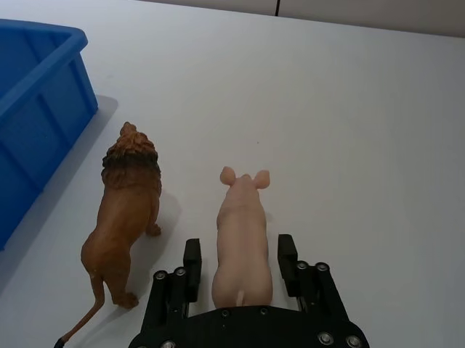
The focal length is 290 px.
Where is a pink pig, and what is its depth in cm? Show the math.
Position in the image: (244, 217)
Endpoints: (217, 237), (267, 237)
Size in the image = 267 - 217 = 50 px
Real size ~ 2.7 cm
Depth = focal length * real size / size in the image = 290 * 2.7 / 50 = 15.7 cm
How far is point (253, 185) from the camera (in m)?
0.181
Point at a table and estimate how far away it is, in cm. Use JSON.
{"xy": [349, 130], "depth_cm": 27.4}
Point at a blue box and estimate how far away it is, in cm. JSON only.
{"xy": [51, 88], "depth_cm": 20.5}
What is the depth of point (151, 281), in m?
0.175
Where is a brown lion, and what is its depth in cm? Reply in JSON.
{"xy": [127, 210], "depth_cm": 15.0}
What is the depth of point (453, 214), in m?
0.216
